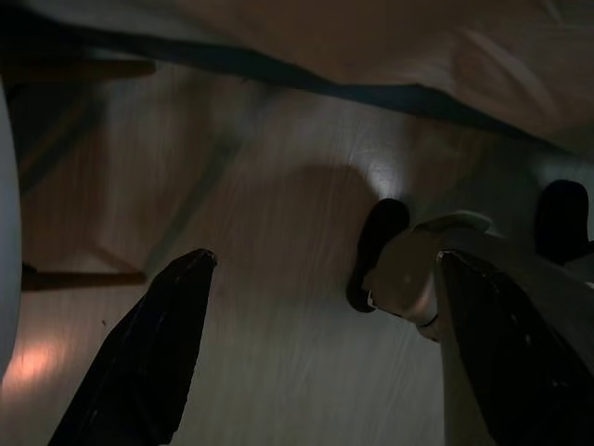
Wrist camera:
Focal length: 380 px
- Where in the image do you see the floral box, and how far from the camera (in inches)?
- floral box not visible
